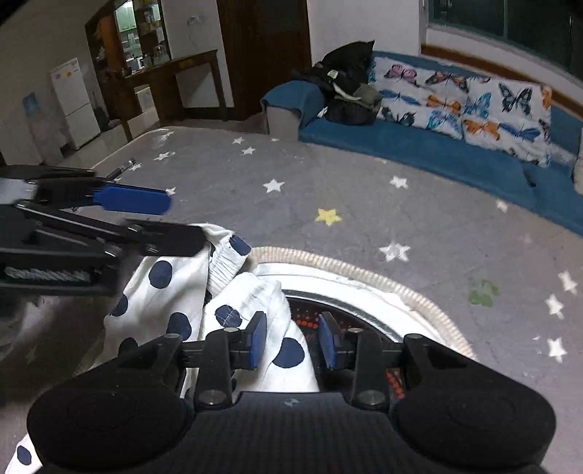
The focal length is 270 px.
**Question:** What is the distance between the spot at pixel (184, 282) and the spot at pixel (418, 127), measured point to point, in centimeters? Round it.
**Answer:** 139

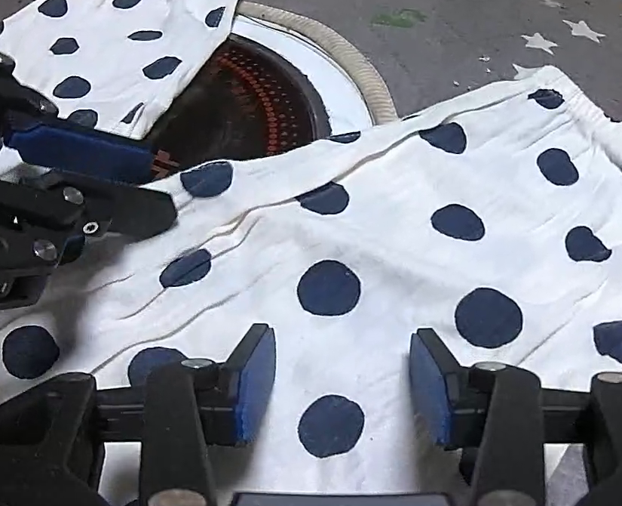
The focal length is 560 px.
**Question:** What is the distance between the spot at pixel (163, 430) and the spot at pixel (228, 479), measured point to point, in centimeters? Round it.
**Answer:** 7

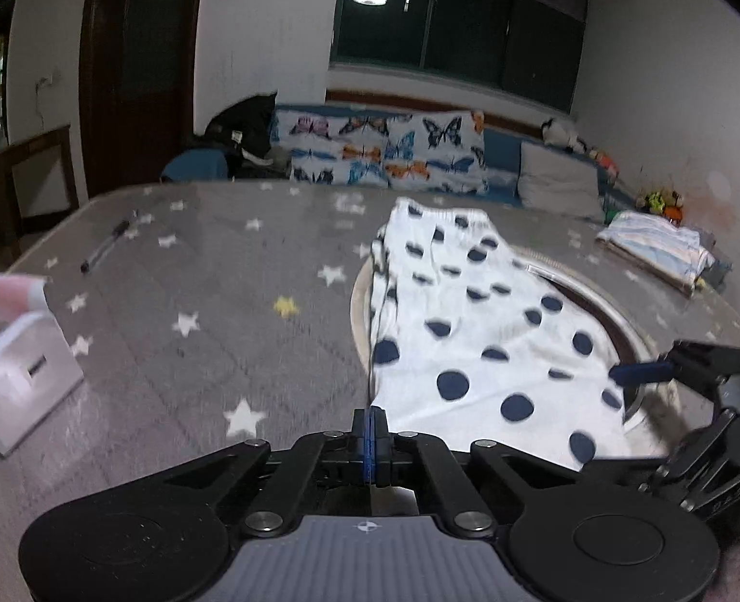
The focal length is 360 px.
**Question:** What is the distance between the spot at pixel (282, 232) and the spot at pixel (290, 246), measured point to point, in centimeters? Round it.
**Answer:** 3

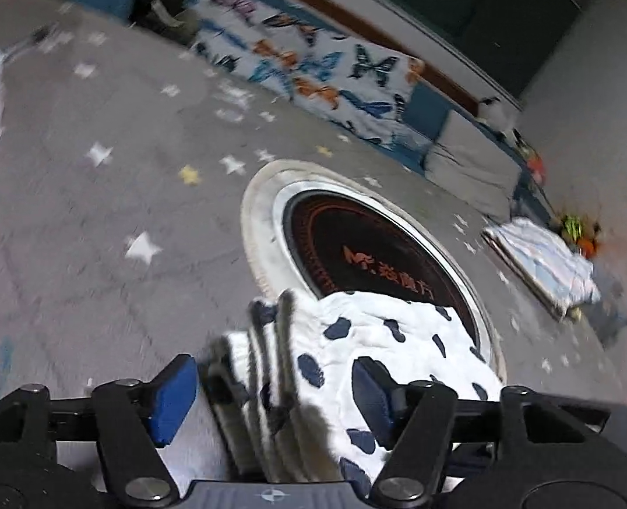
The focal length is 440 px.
**Question:** What is the distance between the spot at pixel (219, 261) and the spot at pixel (167, 257), measured point to point, in centimeters? Round it.
**Answer:** 4

